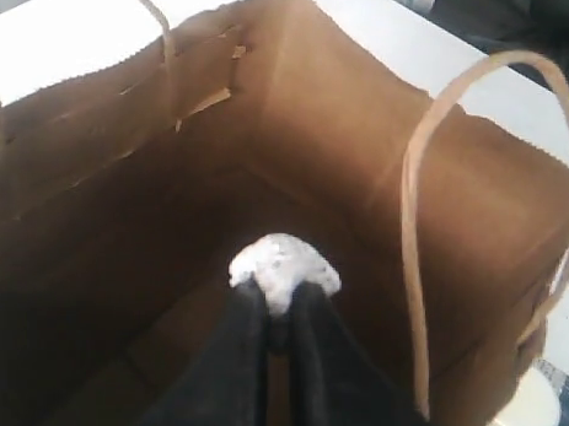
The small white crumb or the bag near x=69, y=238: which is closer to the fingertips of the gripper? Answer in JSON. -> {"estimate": "small white crumb"}
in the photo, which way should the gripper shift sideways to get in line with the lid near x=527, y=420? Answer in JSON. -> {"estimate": "right"}
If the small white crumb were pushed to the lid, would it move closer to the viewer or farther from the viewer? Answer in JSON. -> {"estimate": "farther"}
